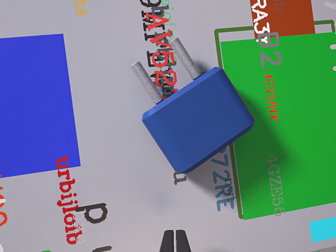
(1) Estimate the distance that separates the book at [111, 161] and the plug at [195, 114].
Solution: Approximately 1.6 in.
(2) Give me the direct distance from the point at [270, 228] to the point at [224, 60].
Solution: Approximately 3.2 in.
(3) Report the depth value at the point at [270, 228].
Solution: Approximately 5.6 in.
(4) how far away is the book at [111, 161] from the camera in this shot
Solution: Approximately 5.2 in.
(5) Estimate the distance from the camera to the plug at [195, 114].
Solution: Approximately 4.8 in.
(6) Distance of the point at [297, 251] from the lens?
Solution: Approximately 5.7 in.
